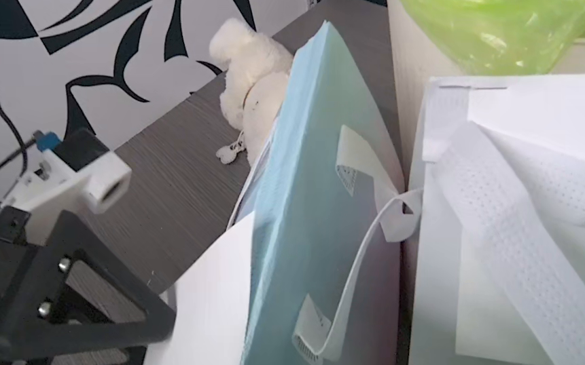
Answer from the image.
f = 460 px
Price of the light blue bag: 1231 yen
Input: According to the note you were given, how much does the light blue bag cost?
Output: The light blue bag costs 1231 yen.
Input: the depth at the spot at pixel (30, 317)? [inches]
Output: It's 8.1 inches away.
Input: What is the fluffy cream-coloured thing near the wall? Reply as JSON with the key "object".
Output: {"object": "plush toy"}
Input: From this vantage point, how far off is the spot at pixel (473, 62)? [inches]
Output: Roughly 10.2 inches.
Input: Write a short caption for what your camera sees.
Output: Pale blue ribbon-handled bag on a desk
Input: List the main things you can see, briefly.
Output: gripper, gift bag, plush toy, white paper, white perforated strap, green translucent object, patterned wall, desk
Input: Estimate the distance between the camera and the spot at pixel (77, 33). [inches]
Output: About 23.4 inches from the camera.
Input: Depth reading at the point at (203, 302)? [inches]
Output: 8.5 inches.
